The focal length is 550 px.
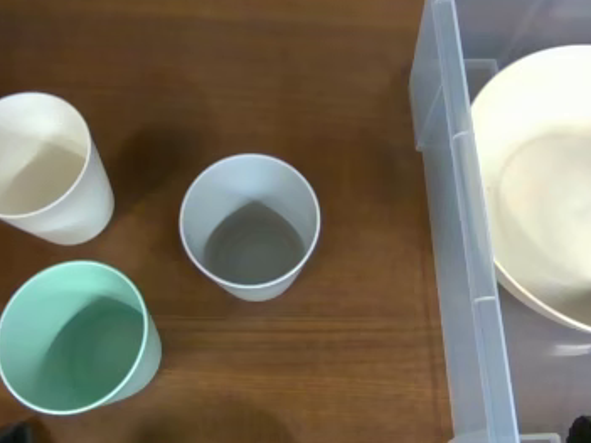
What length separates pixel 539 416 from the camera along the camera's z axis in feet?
1.122

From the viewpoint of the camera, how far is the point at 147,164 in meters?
0.405

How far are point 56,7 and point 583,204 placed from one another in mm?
437

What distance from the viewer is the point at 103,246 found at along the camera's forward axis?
381 millimetres

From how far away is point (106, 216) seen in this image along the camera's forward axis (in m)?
0.376

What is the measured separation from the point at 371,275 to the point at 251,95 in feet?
0.549

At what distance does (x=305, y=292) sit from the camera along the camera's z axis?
372mm

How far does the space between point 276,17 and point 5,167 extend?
9.36 inches

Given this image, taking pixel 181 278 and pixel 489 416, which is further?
pixel 181 278

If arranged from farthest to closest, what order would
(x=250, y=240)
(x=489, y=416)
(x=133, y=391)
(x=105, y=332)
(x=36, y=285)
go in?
(x=250, y=240), (x=105, y=332), (x=133, y=391), (x=36, y=285), (x=489, y=416)

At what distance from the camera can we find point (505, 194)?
0.391 m

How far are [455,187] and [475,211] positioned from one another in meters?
0.020

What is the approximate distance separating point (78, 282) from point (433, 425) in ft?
0.767

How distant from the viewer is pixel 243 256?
0.378 m

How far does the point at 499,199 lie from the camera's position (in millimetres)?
387

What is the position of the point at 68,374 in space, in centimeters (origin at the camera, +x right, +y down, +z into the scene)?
(-14.1, 9.5, 33.6)

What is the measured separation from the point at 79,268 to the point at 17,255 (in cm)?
11.5

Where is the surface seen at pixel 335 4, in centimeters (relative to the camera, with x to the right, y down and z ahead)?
(3.4, -17.8, 46.1)

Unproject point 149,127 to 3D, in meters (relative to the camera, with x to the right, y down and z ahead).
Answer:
(-0.109, -0.070, 0.416)

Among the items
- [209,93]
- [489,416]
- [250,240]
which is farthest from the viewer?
[209,93]

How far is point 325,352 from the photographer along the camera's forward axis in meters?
0.357

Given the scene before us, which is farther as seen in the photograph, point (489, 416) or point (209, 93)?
point (209, 93)
